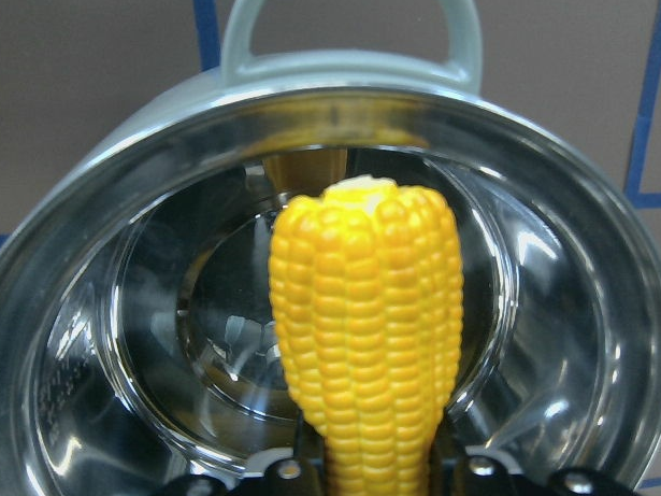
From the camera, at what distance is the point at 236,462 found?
260 mm

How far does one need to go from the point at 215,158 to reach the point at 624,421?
0.176m

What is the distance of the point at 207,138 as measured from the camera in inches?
5.01

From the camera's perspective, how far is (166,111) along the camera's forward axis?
0.126 metres

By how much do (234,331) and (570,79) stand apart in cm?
22.7

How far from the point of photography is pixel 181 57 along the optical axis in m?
0.237

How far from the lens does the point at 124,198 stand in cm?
13.1

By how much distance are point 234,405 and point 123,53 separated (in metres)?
0.188

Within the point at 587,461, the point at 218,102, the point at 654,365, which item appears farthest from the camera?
the point at 587,461

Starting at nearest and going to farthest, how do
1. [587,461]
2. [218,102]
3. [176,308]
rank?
[218,102] < [587,461] < [176,308]

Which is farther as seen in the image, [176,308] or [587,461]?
[176,308]

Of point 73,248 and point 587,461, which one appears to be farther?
point 587,461

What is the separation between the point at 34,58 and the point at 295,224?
0.194 meters

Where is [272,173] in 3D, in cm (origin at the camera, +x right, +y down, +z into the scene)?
(-2.3, -3.0, 19.9)

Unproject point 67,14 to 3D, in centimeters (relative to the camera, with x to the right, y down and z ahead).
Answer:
(-11.9, -10.6, 22.4)

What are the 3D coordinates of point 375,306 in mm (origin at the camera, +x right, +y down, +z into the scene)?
(10, 13, 111)

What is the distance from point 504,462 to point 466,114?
87mm

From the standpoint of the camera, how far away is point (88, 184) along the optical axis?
4.91 inches

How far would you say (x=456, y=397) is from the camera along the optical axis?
269 millimetres

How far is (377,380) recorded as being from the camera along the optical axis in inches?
4.57

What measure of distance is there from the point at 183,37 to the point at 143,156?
135 millimetres

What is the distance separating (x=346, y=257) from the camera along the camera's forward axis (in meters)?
0.107
